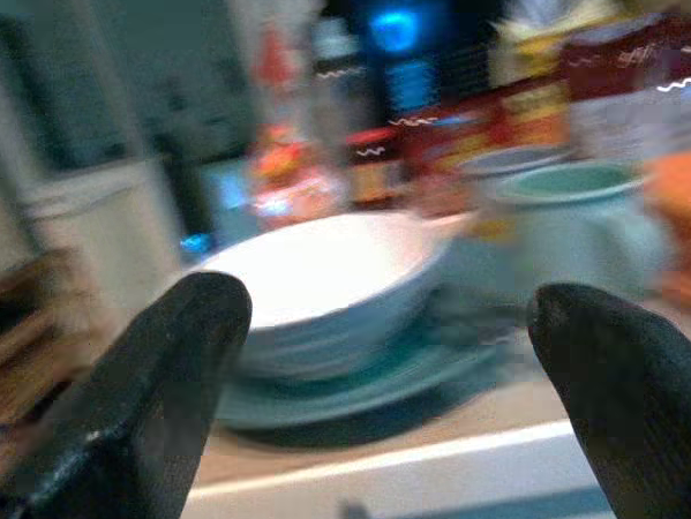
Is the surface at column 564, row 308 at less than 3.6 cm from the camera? no
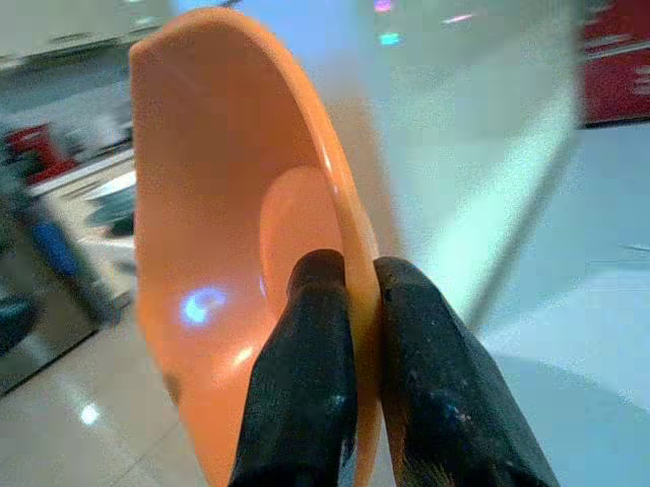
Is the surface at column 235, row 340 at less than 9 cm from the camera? no
